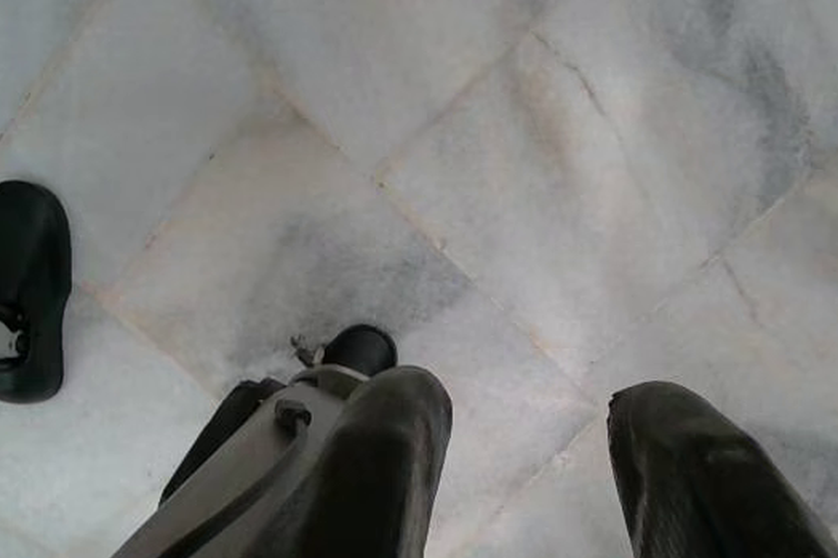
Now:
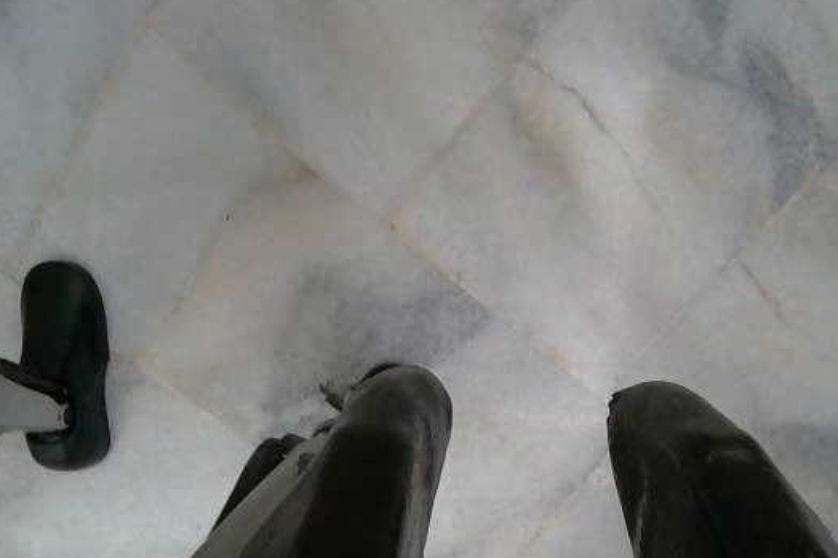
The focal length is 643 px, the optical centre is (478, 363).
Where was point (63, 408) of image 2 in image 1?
[15, 335]
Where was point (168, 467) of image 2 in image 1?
[123, 410]
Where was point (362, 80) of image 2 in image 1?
[364, 32]
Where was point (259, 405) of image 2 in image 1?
[226, 354]
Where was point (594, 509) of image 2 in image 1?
[555, 491]
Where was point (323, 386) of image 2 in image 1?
[294, 340]
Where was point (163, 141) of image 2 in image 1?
[151, 69]
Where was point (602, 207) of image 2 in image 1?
[593, 189]
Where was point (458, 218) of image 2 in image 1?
[448, 184]
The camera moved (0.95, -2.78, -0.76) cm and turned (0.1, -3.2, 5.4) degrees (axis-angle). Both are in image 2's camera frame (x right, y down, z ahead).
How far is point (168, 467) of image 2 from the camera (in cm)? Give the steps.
Same point in image 1: (123, 410)
Lens distortion: small
With the camera's turn undone = (123, 410) rotated by (-0.1, 3.2, -5.4) degrees = (174, 440)
Shift in y = 440 - 467 = -27 px
Pixels from centre = 440 - 363 = 77 px
Depth = (focal length · move down - pixels from centre · move ahead) / shift = (643 · (-2.78) - 77 · (-0.76)) / (-27) = (-1787.54 - (-58.52)) / (-27) = -1729.02 / (-27) = 64.0 cm
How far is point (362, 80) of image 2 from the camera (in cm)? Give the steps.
Same point in image 1: (364, 32)
Lens distortion: small
With the camera's turn undone = (364, 32) rotated by (-0.1, 3.2, -5.4) degrees = (371, 47)
Shift in y = 47 - 80 = -33 px
Pixels from centre = 47 - 363 = -316 px
Depth = (focal length · move down - pixels from centre · move ahead) / shift = (643 · (-2.78) - (-316) · (-0.76)) / (-33) = (-1787.54 - 240.16) / (-33) = -2027.7 / (-33) = 61.4 cm
